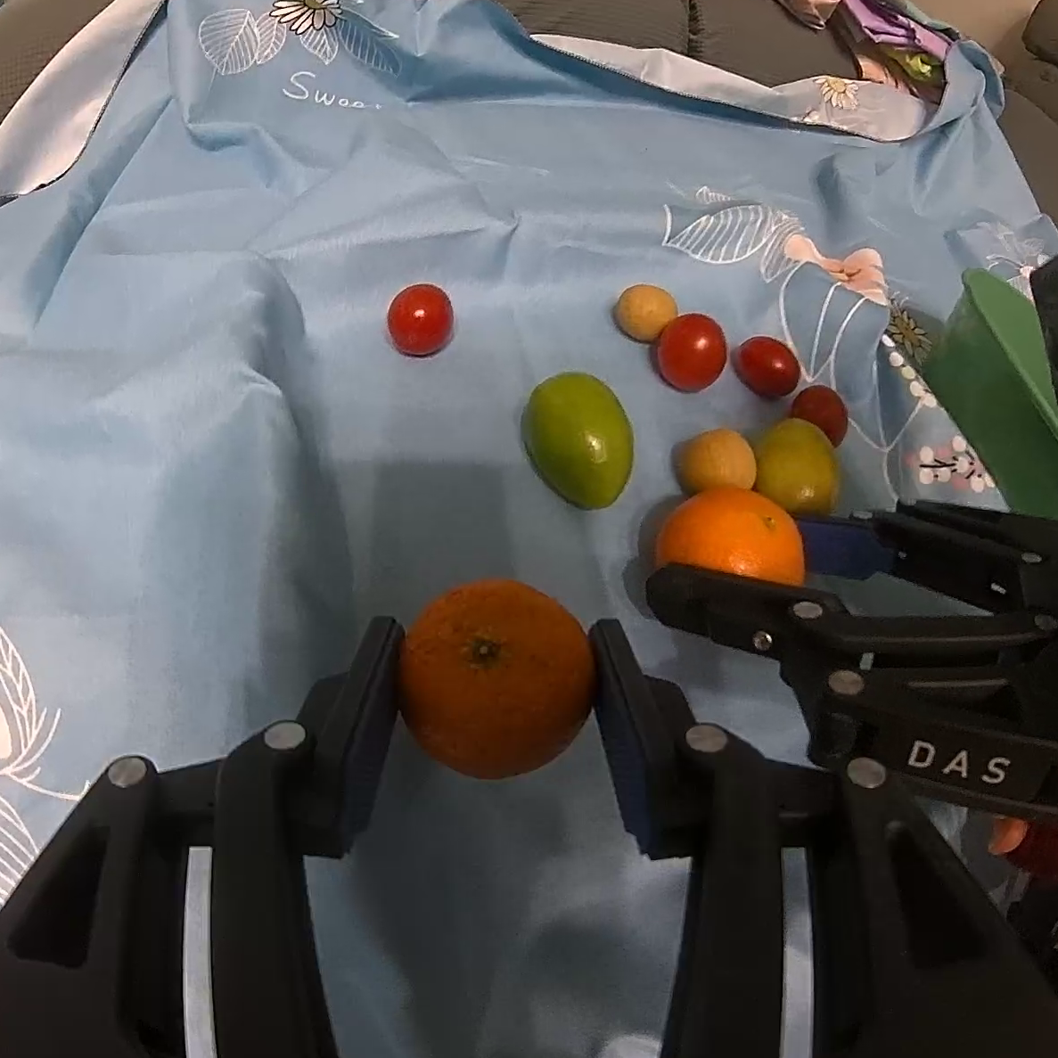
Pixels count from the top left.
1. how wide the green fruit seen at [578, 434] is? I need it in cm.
3.4
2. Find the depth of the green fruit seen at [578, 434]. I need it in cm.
16.5
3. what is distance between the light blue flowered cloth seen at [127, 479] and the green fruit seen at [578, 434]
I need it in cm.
14.9
